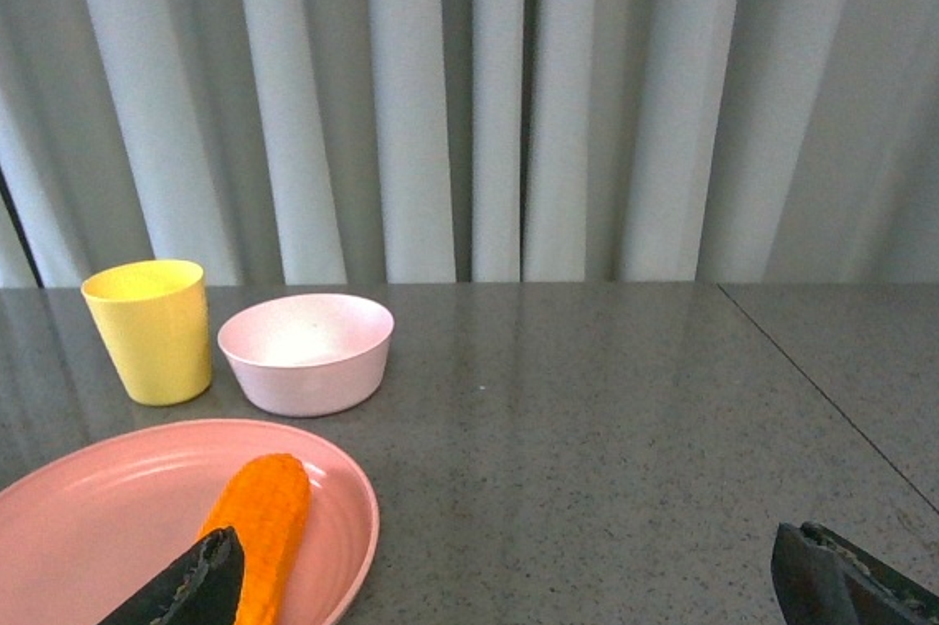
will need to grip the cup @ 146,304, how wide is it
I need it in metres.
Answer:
Approximately 0.065 metres.
